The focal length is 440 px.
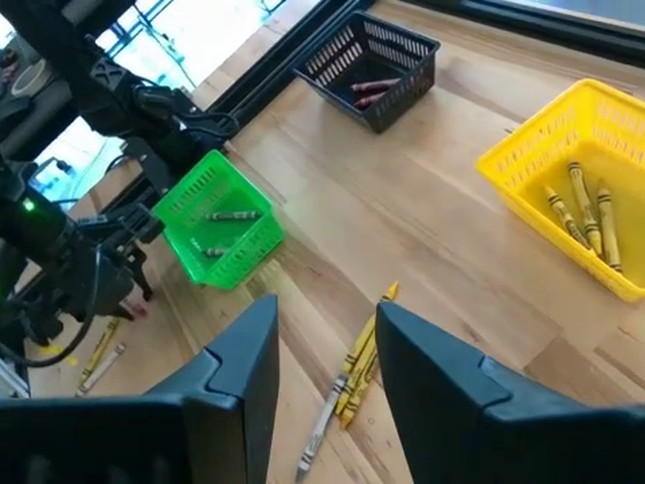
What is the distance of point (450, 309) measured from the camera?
372 millimetres

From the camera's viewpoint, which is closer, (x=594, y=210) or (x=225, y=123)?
(x=594, y=210)

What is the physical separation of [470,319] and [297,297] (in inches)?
6.55

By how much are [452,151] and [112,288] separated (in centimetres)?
36.5

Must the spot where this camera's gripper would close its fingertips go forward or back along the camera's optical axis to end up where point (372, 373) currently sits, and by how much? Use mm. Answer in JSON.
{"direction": "forward", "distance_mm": 260}

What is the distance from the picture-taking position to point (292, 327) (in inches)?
16.83

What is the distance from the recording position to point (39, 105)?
835 millimetres

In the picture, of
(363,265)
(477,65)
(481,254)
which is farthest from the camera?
(477,65)

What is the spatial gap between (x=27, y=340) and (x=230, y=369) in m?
0.68

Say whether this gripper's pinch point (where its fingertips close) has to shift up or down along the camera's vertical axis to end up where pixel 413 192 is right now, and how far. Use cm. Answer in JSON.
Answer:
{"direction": "up", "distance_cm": 6.8}

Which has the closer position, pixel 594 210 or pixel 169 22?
pixel 594 210

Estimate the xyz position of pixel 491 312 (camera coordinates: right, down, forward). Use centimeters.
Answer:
(13.4, 5.6, 35.6)

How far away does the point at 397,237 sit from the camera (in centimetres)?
42.7

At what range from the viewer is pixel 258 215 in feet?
1.69

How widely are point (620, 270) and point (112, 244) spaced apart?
47.7 cm

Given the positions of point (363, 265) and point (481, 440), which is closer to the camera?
point (481, 440)

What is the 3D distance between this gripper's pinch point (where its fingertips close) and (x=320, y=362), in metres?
0.30

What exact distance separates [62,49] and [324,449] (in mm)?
487

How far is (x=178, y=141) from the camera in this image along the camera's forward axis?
578 mm

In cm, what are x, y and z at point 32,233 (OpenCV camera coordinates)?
(-26.9, -0.8, 38.6)

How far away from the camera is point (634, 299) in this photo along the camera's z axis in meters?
0.30

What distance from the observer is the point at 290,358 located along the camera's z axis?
1.351 feet

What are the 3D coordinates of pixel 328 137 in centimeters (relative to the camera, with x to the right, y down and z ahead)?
(0.7, -12.8, 53.6)

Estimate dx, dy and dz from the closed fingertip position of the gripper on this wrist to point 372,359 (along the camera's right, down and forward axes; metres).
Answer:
(0.038, 0.081, 0.264)

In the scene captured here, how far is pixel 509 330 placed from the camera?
13.57 inches

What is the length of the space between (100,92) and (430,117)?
1.232 feet

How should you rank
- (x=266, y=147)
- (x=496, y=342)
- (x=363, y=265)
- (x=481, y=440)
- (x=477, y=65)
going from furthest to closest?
(x=266, y=147), (x=477, y=65), (x=363, y=265), (x=496, y=342), (x=481, y=440)
